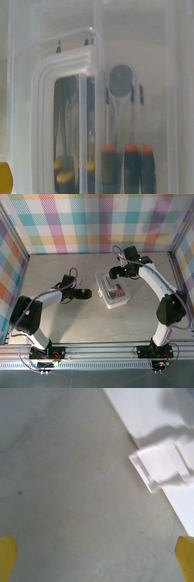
- the lid at pixel x=134, y=9 distance from fingertips: 231 mm
